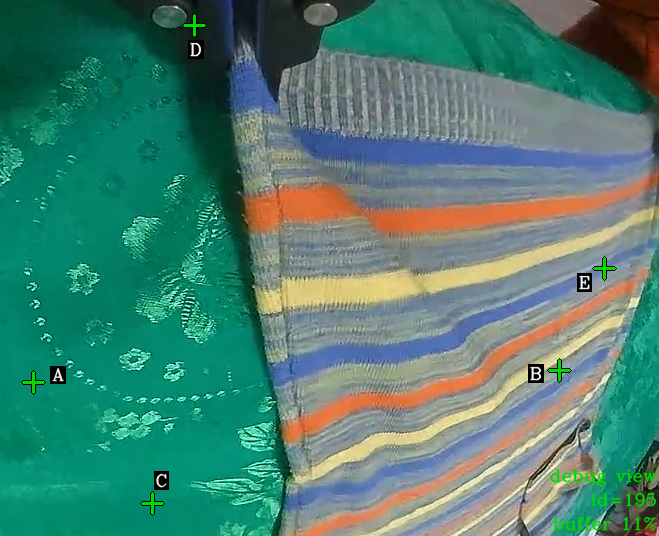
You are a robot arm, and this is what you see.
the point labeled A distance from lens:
9.8cm.
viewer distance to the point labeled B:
26.0cm.
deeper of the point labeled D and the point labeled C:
The point labeled C.
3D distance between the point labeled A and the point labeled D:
10.5cm.
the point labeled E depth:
26.0cm.
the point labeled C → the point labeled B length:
25.7cm.
